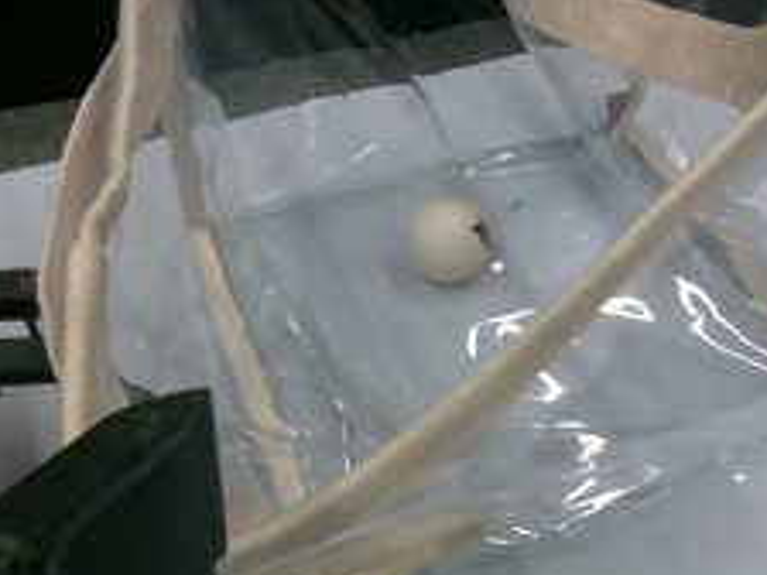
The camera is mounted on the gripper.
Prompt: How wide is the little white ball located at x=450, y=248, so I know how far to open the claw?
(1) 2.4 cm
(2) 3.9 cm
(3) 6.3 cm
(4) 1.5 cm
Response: 2

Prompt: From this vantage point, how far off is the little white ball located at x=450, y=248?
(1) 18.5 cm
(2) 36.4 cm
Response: 2

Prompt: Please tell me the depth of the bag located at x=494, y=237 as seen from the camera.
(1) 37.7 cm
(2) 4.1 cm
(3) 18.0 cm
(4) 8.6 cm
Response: 1

